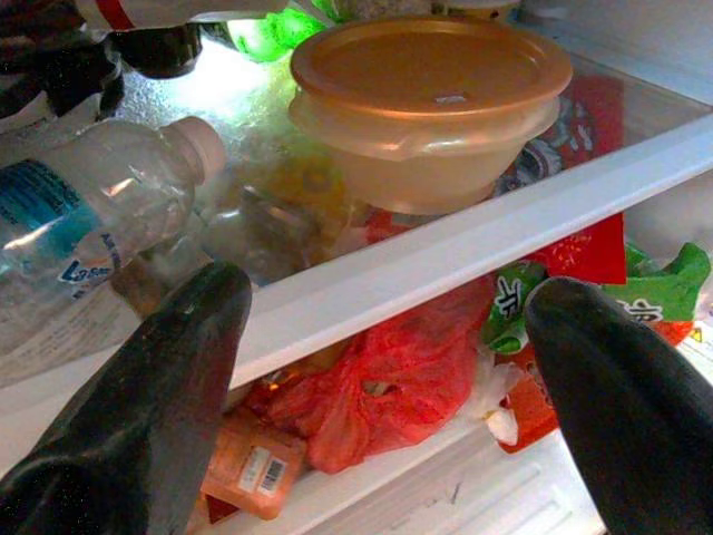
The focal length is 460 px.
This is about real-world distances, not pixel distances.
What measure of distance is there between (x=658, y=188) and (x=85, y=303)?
310 millimetres

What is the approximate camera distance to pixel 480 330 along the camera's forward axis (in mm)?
334

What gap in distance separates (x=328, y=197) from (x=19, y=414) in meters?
0.23

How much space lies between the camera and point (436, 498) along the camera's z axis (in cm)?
58.5

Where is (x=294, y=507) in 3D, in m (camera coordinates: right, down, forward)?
(-0.050, 0.181, 0.335)

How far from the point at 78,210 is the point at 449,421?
0.30 meters

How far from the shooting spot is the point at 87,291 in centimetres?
18.2

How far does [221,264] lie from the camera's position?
0.10 m

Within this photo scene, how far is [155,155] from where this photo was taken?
0.19 metres

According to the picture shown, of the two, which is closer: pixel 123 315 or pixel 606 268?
pixel 123 315

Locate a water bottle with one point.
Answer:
(82, 224)

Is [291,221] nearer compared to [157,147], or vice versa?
[157,147]

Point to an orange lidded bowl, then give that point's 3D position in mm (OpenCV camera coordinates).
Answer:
[429,100], at (27, -66, 180)

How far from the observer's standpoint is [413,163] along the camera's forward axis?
0.617 ft

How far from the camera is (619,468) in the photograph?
0.229ft

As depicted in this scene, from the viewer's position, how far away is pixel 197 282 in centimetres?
8.6

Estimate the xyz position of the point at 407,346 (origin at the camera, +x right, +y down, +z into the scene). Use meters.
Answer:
(0.032, 0.056, 0.316)

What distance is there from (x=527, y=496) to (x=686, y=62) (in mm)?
532
